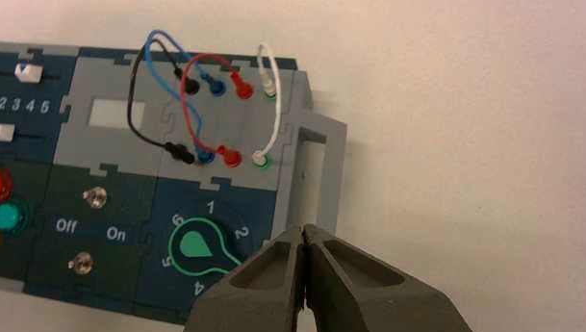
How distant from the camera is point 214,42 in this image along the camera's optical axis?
1.456 feet

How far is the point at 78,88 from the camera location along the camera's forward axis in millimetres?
355

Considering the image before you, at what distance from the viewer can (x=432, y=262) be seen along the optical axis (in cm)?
37.1

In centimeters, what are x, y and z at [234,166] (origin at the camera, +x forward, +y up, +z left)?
(32.0, 0.0, 4.6)

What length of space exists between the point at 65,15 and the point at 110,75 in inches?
7.64

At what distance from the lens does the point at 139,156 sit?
0.335m

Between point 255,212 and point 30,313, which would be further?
point 30,313

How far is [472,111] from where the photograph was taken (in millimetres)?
393

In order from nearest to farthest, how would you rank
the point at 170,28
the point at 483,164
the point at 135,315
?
the point at 135,315, the point at 483,164, the point at 170,28

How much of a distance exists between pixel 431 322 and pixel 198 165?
0.274m

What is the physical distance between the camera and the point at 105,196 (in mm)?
332

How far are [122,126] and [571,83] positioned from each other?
15.99 inches

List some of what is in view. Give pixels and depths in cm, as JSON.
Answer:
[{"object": "green knob", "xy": [197, 248], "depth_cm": 29.2}]

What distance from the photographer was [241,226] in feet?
1.025

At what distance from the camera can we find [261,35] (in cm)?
43.8

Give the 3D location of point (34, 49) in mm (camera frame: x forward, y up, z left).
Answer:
(369, 108, 240)

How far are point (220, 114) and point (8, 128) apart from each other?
0.627ft

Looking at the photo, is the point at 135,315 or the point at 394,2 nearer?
the point at 135,315
